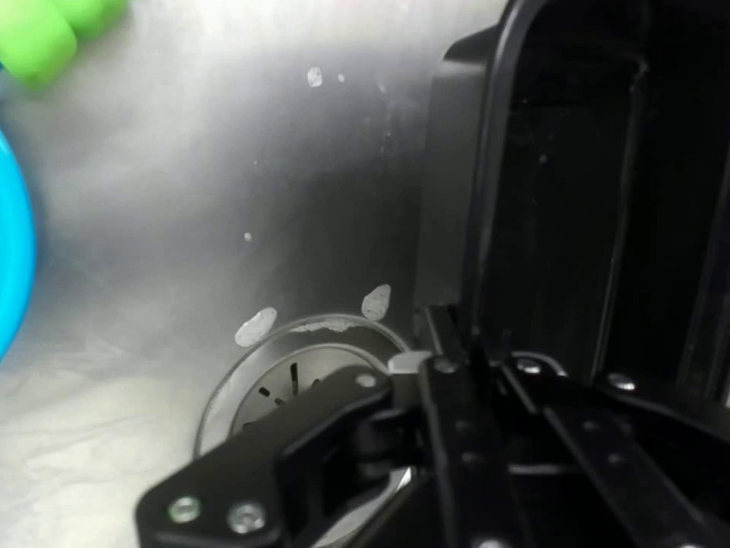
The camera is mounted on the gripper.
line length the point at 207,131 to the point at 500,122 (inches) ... 4.2
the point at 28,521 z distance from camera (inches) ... 7.8
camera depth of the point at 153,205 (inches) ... 7.7
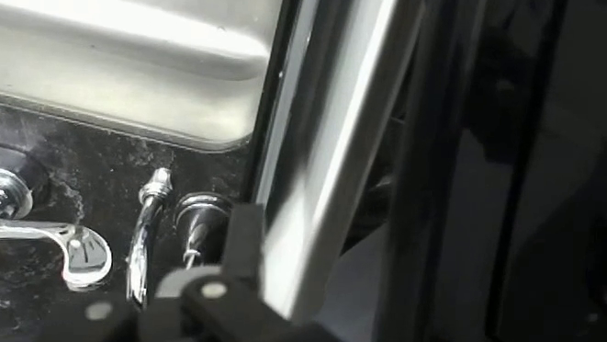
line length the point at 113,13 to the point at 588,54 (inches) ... 17.4
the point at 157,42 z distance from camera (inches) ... 21.3
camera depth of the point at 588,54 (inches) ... 7.1
